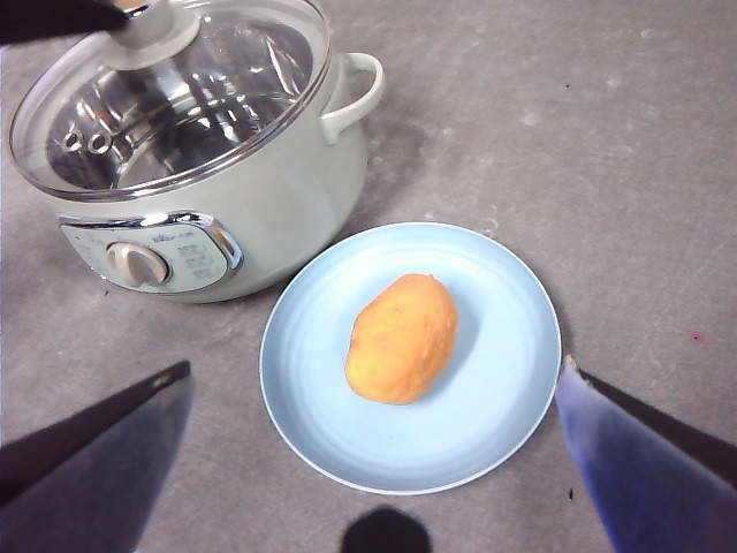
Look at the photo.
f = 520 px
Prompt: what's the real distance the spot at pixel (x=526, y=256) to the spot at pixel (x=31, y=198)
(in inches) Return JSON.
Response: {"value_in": 20.0}

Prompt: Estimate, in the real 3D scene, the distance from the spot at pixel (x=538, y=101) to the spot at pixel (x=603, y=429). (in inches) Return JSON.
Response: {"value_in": 17.7}

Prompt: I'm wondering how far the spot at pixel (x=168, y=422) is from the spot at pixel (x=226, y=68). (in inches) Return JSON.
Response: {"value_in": 16.8}

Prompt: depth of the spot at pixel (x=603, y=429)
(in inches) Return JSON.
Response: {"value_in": 4.0}

